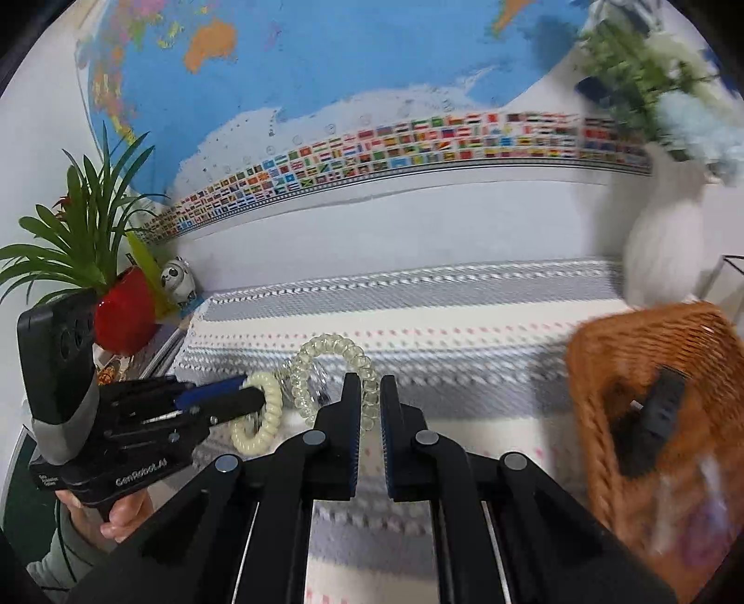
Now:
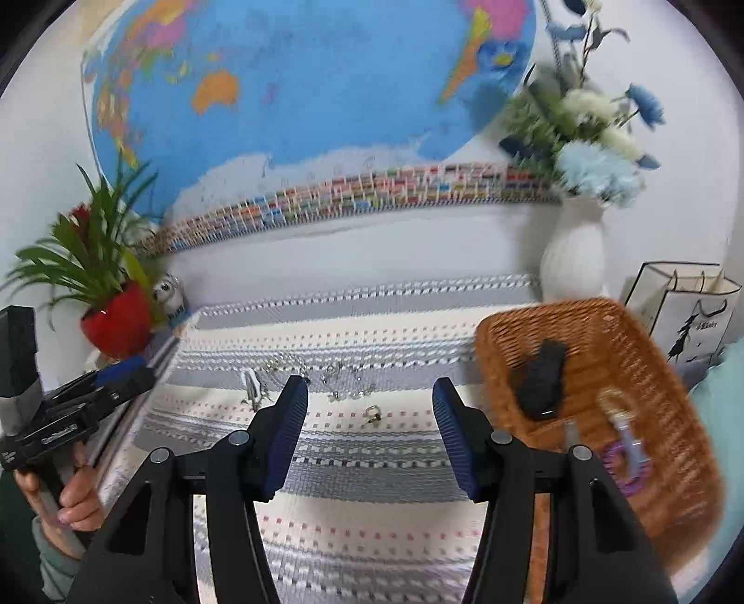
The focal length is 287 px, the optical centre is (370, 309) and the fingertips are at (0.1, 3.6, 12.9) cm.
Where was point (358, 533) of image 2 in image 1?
out of view
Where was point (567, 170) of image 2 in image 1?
[674, 125]
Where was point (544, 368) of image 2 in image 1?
[659, 409]
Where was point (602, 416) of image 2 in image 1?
[695, 466]
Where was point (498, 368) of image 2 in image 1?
[594, 401]
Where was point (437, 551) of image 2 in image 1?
out of view
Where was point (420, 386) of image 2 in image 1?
[478, 416]
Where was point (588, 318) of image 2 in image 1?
[690, 332]
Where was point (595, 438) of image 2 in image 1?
[686, 498]
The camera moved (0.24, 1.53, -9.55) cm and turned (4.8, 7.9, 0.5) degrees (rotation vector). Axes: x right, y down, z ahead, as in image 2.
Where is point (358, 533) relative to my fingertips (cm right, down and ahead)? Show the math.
Match in image 1: out of view, so can't triangulate
Estimated depth ≈ 18.1 cm
Right of the camera ≈ -1.0 cm
Down from the camera ≈ 18.3 cm
Offset = (right, down, depth) − fingertips = (-1.0, 18.3, 18.1) − (0.1, 3.6, 12.9) = (-1.1, 14.7, 5.2) cm
Between the fingers? no
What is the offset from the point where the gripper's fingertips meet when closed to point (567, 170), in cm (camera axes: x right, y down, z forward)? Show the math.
Match in image 1: (674, 125)
Lens distortion: too large to triangulate
Estimated depth ≈ 20.6 cm
Right of the camera ≈ 19.3 cm
Down from the camera ≈ -13.6 cm
Offset = (right, down, depth) − fingertips = (19.3, -13.6, 20.6) − (0.1, 3.6, 12.9) = (19.2, -17.2, 7.7) cm
Between the fingers? no
